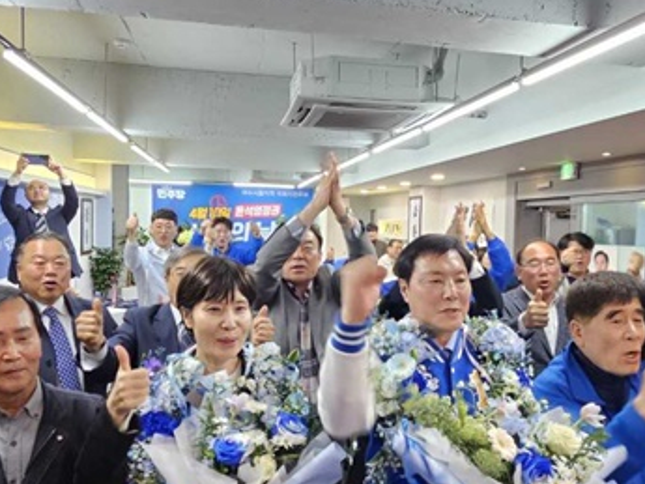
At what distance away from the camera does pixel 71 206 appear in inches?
184

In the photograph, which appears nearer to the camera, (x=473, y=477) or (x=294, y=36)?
(x=473, y=477)

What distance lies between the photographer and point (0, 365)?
1.46 metres

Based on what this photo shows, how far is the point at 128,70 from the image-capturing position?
748 cm

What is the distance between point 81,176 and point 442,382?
10.7 metres

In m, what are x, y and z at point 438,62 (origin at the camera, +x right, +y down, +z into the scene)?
(1.19, -1.83, 5.72)

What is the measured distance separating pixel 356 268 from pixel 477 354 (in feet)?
2.26

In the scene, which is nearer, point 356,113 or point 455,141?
point 356,113

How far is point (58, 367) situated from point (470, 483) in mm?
1862

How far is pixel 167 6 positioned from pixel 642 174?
4.67m

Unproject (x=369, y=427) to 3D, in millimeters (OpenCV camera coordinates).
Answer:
(114, 438, 1338)

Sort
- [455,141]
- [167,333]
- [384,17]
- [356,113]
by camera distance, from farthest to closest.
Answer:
[455,141] → [356,113] → [384,17] → [167,333]

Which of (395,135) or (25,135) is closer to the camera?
(395,135)

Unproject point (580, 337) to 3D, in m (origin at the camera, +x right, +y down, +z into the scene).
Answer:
(0.76, 0.28, 1.63)

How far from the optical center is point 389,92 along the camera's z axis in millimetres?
5321

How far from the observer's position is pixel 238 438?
132 cm

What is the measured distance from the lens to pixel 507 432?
4.42 feet

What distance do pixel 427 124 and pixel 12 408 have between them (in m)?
4.36

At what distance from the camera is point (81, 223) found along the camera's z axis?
10473 millimetres

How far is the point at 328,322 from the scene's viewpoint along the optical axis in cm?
273

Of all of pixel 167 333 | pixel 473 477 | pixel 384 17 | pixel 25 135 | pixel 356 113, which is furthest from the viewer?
pixel 25 135

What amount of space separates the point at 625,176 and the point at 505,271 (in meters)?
2.86

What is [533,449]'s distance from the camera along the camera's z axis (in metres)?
1.30
